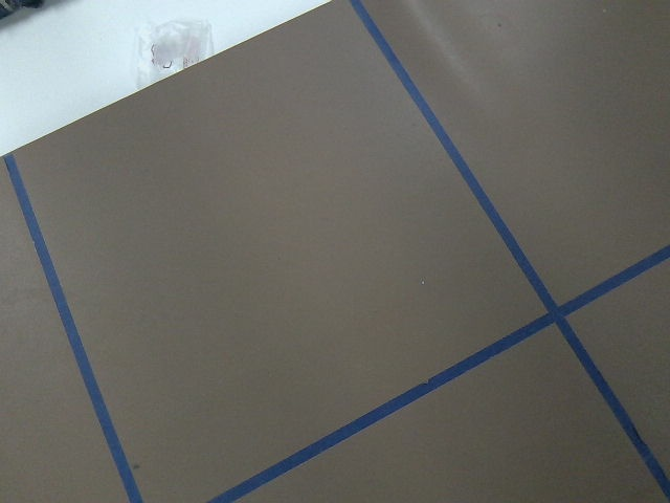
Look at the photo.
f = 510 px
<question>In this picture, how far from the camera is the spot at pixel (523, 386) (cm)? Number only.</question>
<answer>44.4</answer>
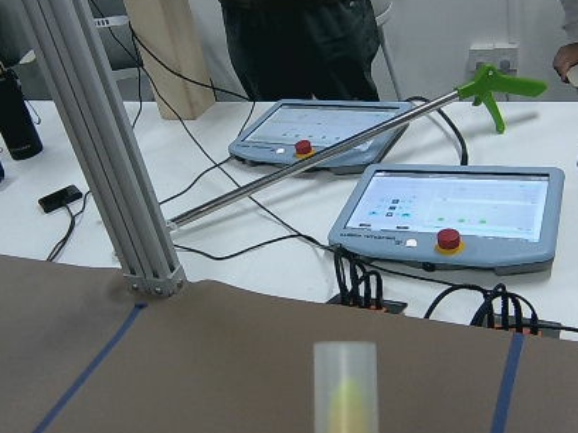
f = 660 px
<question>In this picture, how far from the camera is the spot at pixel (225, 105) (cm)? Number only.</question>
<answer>146.8</answer>
